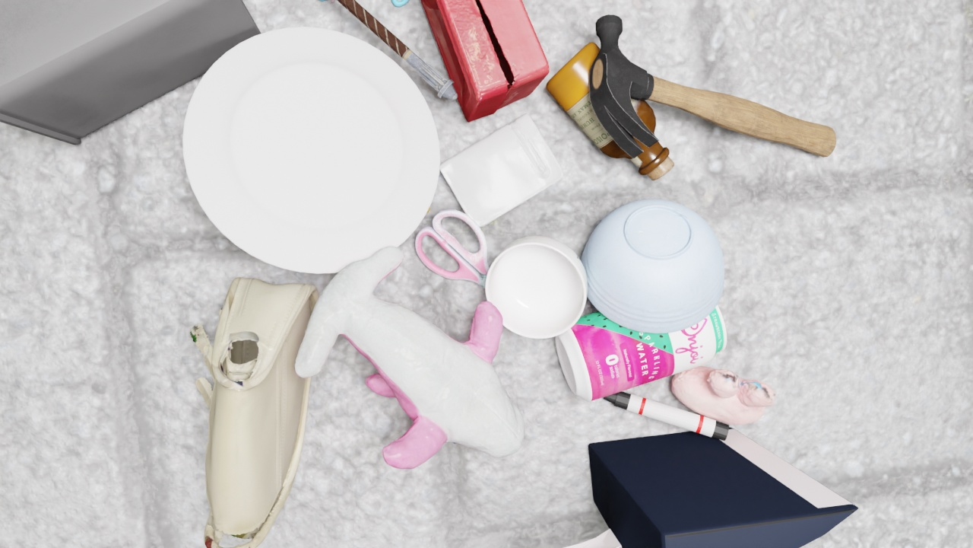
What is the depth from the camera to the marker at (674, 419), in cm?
77.5
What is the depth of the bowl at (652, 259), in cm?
71.2
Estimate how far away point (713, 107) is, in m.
0.713
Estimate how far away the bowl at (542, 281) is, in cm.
72.3
